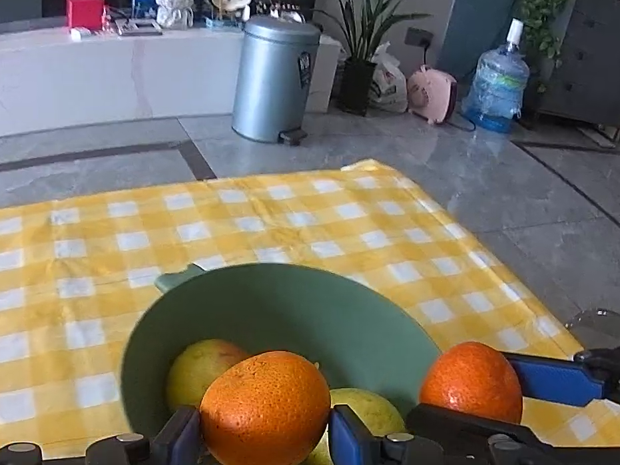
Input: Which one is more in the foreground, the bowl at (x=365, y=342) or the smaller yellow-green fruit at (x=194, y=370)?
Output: the smaller yellow-green fruit
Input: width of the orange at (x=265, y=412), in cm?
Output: about 4.1 cm
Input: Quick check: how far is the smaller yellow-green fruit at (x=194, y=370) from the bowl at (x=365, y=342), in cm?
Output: about 12.6 cm
